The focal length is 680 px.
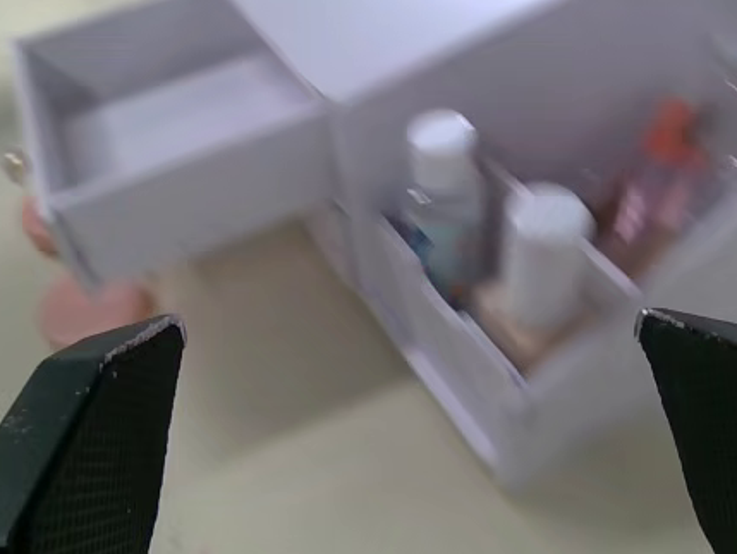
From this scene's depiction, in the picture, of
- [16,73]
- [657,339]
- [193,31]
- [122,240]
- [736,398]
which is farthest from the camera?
[193,31]

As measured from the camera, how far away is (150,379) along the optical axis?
85mm

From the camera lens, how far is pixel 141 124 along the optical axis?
0.330 m

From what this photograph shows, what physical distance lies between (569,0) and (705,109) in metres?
0.095

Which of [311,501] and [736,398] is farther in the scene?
[311,501]

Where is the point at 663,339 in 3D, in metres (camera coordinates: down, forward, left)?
(0.009, 0.098, -0.043)

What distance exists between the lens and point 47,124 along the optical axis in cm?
30.8

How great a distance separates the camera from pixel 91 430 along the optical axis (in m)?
0.067

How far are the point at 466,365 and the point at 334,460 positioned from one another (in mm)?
74

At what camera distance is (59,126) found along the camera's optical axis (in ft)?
1.093

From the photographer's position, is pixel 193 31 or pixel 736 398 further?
pixel 193 31

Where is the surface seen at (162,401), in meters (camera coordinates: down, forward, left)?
(0.017, 0.089, 0.027)

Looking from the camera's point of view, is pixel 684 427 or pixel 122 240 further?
pixel 122 240

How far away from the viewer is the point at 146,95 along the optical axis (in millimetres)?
347

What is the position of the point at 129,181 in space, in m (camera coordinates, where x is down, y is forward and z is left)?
(-0.035, 0.246, 0.088)

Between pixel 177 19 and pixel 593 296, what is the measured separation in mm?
258

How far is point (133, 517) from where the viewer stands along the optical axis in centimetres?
7.7

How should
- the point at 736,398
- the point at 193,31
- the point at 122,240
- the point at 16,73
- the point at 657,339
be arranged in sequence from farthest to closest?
the point at 193,31 > the point at 16,73 > the point at 122,240 > the point at 657,339 > the point at 736,398

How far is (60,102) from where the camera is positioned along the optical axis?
34.3cm

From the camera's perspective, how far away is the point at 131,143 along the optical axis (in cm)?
32.1

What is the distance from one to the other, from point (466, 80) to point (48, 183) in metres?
0.170

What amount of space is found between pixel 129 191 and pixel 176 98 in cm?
11.1

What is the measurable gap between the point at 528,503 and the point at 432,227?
116 mm
